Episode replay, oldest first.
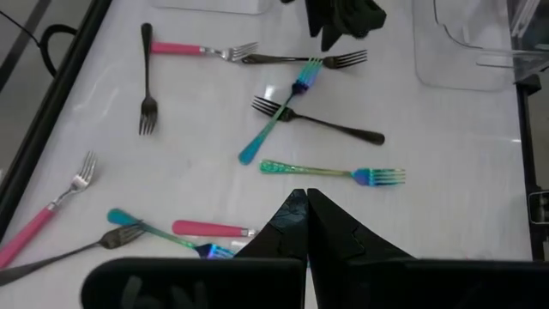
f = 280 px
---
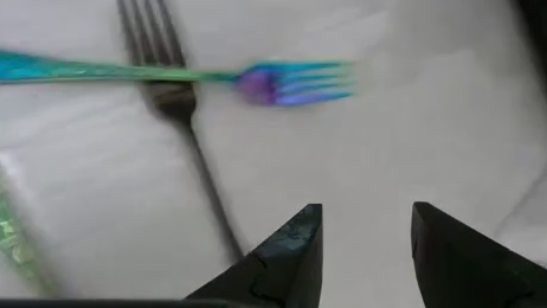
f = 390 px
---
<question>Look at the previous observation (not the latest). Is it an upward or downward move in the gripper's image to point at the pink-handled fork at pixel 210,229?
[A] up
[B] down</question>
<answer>[B] down</answer>
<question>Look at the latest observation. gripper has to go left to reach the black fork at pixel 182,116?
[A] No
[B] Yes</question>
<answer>[B] Yes</answer>
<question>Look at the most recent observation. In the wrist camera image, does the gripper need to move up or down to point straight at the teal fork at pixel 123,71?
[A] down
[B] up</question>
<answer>[B] up</answer>
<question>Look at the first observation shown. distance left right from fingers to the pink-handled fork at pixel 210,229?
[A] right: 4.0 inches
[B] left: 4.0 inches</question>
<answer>[B] left: 4.0 inches</answer>
